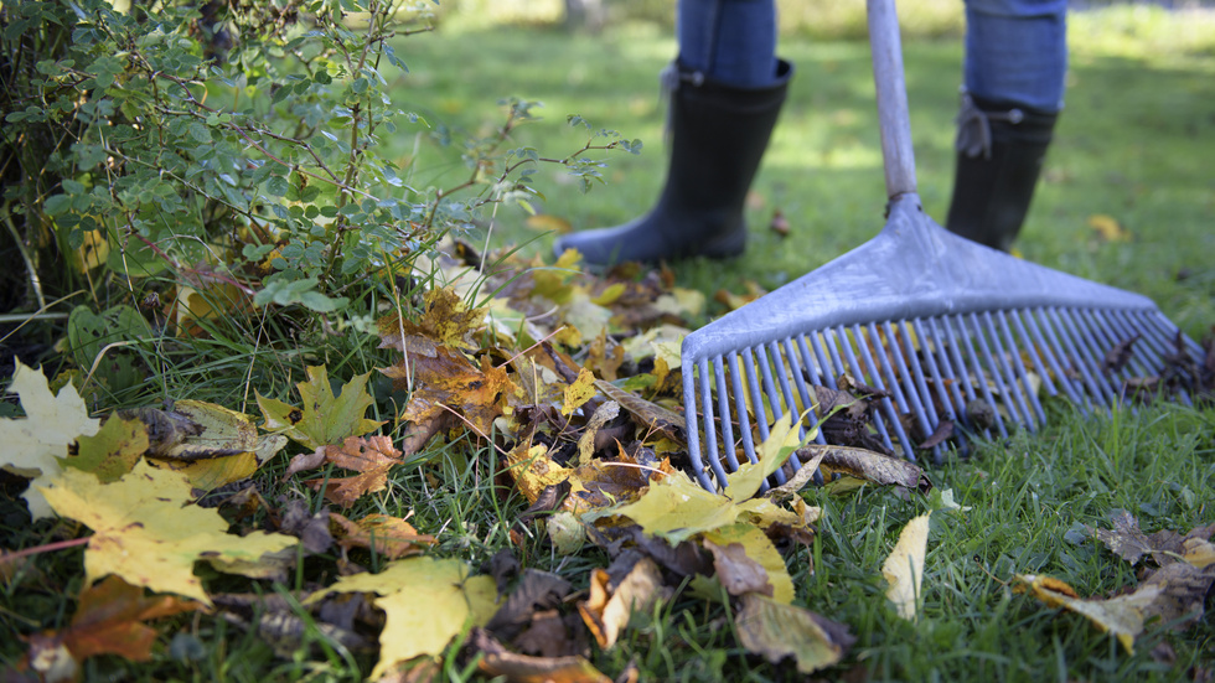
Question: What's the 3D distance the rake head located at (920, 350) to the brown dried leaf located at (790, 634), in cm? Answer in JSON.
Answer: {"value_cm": 44.2}

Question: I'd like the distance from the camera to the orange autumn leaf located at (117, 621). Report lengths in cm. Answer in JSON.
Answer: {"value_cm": 54.6}

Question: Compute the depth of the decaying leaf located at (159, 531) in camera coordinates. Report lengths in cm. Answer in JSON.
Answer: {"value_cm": 58.4}

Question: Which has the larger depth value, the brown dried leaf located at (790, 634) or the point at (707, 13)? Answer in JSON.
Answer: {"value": "point at (707, 13)"}

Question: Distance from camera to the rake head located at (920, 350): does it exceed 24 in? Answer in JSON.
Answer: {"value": true}

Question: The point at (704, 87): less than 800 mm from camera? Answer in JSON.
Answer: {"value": false}

